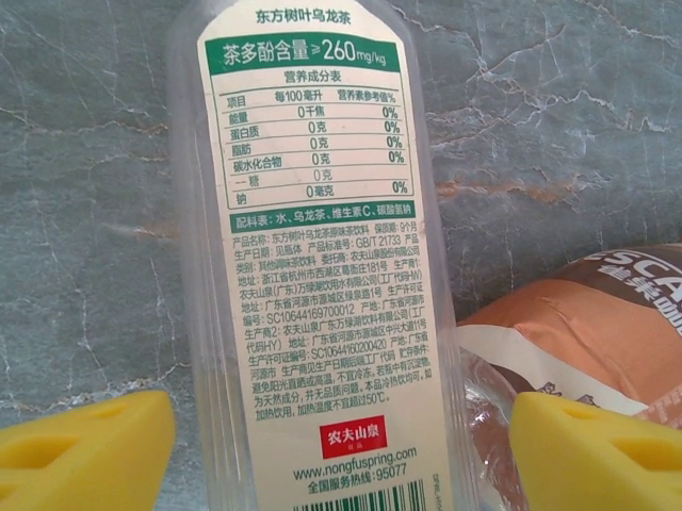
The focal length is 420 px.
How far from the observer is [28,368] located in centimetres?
12.3

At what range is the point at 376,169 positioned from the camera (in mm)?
83

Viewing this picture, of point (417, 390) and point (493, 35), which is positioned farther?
point (493, 35)

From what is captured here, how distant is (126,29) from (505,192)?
14.6 centimetres

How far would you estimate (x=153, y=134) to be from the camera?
0.440ft

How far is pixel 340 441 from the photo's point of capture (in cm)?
7.7

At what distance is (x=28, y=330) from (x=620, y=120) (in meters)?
0.236

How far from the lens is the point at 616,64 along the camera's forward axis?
180mm

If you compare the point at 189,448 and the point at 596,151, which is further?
the point at 596,151

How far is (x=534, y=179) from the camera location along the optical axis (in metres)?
0.168

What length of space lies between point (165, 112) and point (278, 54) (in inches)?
2.77

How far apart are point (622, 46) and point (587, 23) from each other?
0.78 inches

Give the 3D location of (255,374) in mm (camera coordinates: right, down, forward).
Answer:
(-15, 22, 77)

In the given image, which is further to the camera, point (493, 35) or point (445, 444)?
point (493, 35)

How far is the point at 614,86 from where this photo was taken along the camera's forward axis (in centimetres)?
18.0

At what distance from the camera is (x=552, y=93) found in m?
0.172

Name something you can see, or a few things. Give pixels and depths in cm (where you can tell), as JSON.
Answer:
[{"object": "table", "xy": [554, 128], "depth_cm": 17.1}, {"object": "clear tea bottle", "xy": [320, 267]}, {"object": "brown bottle", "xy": [575, 331], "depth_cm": 10.8}]

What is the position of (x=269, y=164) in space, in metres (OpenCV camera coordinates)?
(-0.013, -0.017, 0.079)
